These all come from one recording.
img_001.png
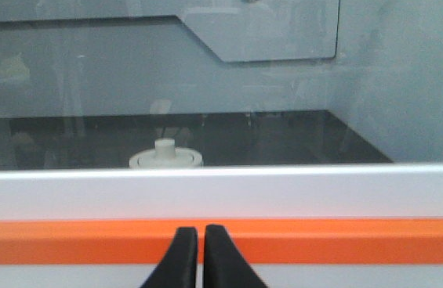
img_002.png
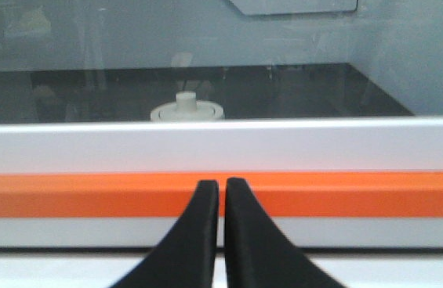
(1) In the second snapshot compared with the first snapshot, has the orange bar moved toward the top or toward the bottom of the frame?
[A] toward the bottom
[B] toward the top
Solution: [B] toward the top
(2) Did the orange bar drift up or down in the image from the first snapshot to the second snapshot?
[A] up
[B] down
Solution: [A] up
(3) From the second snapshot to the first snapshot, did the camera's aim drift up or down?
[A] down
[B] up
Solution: [B] up
